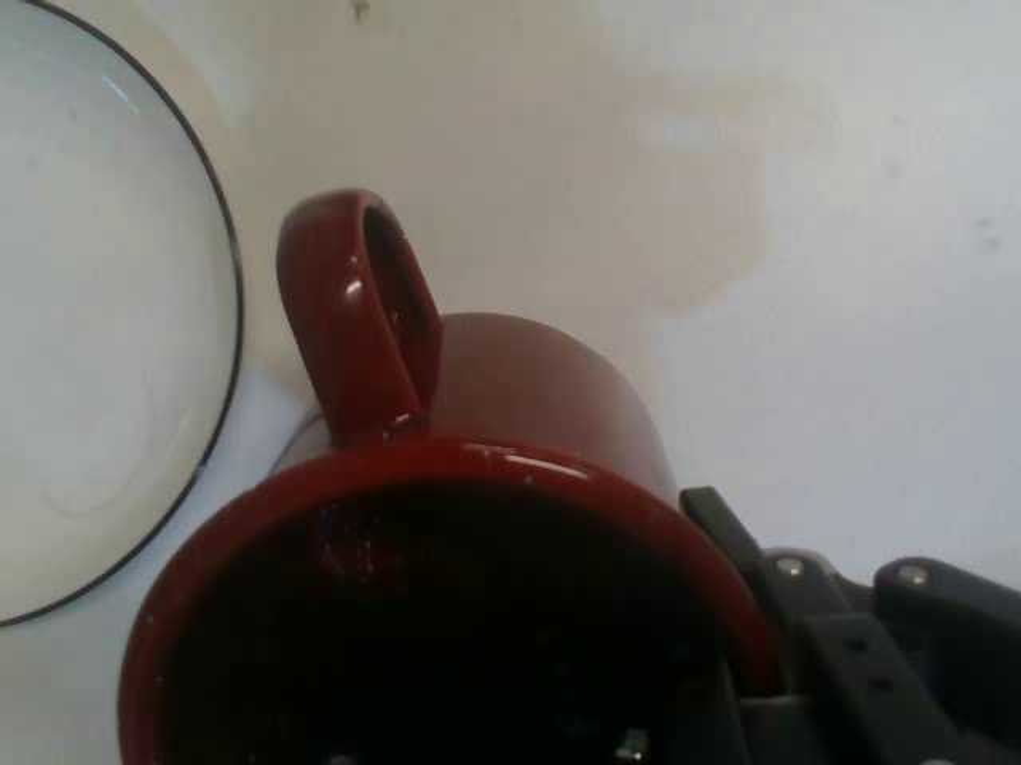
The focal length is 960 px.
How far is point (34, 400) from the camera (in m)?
0.30
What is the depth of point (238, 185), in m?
0.29
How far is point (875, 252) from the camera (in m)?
0.28
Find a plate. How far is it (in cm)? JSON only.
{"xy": [96, 319], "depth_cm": 29.7}
